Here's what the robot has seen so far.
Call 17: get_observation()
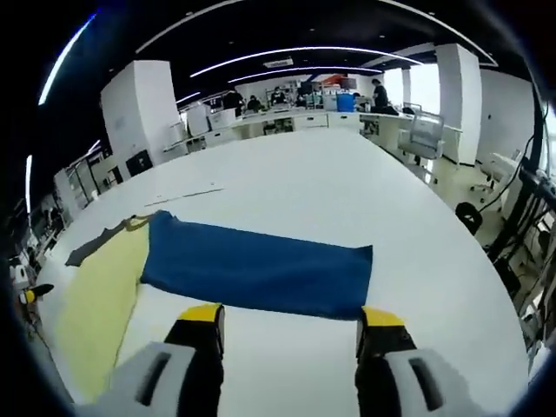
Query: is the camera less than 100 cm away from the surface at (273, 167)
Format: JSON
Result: {"value": true}
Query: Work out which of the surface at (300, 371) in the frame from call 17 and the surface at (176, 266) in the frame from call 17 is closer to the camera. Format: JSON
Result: {"value": "surface at (300, 371) in the frame from call 17"}
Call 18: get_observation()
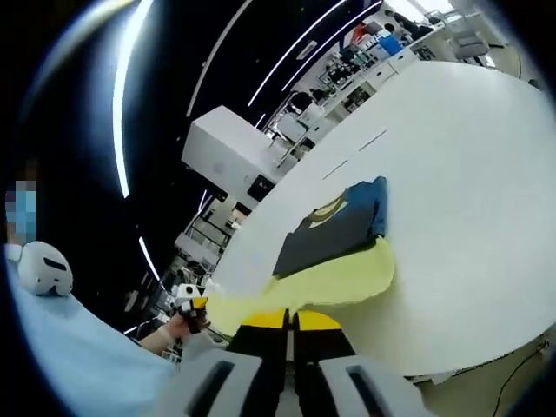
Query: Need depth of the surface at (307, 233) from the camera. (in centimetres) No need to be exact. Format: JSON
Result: {"value_cm": 47}
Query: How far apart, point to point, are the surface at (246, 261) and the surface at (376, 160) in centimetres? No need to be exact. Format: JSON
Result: {"value_cm": 72}
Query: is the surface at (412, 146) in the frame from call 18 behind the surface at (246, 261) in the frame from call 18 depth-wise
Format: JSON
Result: {"value": false}
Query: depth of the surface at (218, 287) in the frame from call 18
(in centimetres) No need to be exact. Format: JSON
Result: {"value_cm": 105}
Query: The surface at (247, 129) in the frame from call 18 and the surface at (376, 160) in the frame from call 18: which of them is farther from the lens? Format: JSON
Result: {"value": "surface at (247, 129) in the frame from call 18"}
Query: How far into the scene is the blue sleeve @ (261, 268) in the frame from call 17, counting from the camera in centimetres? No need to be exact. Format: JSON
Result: {"value_cm": 20}
